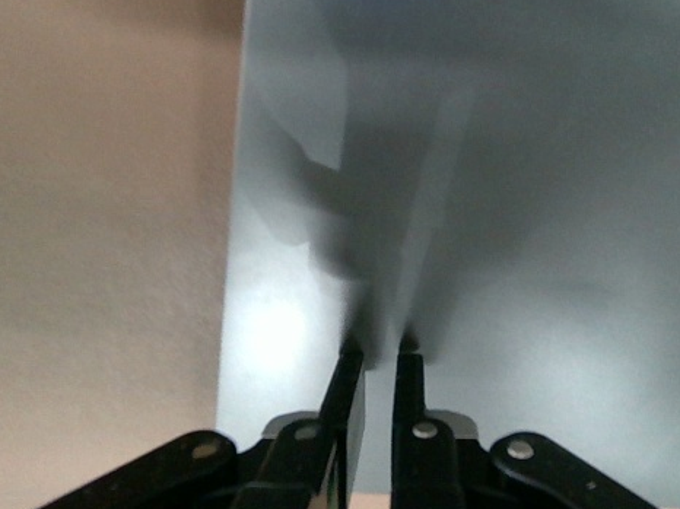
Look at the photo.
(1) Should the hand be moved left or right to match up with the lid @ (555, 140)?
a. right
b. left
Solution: a
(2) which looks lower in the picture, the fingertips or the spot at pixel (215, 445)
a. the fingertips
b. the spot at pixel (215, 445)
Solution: b
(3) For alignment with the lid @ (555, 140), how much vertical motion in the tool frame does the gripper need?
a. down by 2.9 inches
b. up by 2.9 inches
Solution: b
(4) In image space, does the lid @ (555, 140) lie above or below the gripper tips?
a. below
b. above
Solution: b
